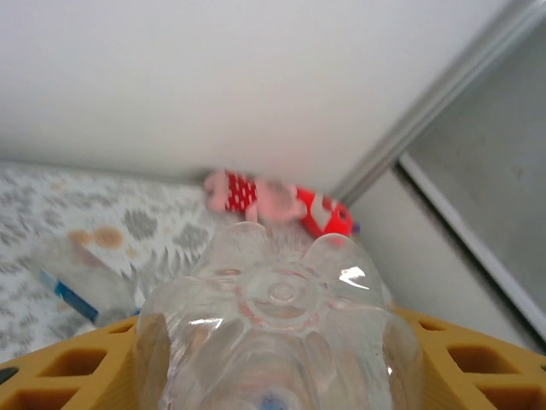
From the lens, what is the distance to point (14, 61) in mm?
442

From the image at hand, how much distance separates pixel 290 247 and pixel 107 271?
1.282ft

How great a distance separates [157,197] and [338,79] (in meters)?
0.428

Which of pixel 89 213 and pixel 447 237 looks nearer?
pixel 89 213

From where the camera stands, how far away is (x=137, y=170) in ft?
2.175

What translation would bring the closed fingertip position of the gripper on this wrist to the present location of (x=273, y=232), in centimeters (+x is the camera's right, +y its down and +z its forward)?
(0.7, 2.5, 63.4)

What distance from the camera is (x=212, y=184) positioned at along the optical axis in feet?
2.202

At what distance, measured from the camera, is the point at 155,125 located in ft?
1.965

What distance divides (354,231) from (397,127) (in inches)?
12.56

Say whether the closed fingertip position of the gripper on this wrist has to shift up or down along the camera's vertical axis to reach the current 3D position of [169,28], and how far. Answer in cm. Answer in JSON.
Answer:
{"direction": "up", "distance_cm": 29.0}

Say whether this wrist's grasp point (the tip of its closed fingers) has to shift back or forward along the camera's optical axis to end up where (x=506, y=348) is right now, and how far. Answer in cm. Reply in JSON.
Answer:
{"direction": "back", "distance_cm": 2.5}

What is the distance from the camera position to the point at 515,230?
0.711 meters

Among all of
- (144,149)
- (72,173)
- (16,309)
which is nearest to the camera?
(16,309)

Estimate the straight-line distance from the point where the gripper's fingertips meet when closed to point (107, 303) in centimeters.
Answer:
37.9

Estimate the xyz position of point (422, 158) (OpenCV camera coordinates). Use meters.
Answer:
(0.403, -0.123, 0.878)

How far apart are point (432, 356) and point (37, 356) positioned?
3.17 inches

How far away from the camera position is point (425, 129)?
858 millimetres

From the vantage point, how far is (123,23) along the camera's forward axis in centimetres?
45.5

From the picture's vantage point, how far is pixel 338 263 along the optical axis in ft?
0.330

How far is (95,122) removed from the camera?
551 mm

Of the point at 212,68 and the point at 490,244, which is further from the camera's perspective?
the point at 490,244

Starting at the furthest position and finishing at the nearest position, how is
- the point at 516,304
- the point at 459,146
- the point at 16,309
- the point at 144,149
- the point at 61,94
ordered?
the point at 459,146
the point at 516,304
the point at 144,149
the point at 61,94
the point at 16,309

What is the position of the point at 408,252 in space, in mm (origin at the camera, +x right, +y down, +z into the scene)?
(377, 128, 909)

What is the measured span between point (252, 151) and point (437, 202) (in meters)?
0.481

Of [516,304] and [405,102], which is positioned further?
[405,102]

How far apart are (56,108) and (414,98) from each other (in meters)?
0.766

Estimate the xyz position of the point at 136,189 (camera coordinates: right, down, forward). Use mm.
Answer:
(-240, -29, 605)
